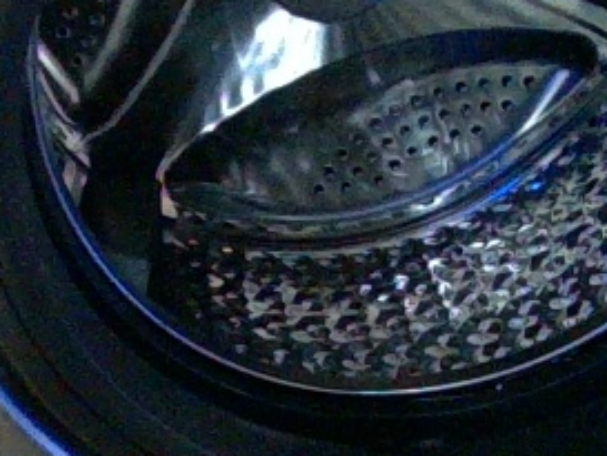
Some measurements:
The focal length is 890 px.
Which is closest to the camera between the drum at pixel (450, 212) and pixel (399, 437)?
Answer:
Pixel (399, 437).
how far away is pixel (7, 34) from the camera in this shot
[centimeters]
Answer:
25.5 cm.
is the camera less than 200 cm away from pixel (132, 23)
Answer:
Yes.
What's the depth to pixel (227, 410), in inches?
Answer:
15.2 in.
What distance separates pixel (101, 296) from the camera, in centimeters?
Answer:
36.0 cm.
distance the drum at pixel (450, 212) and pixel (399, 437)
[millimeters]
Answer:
381 mm.
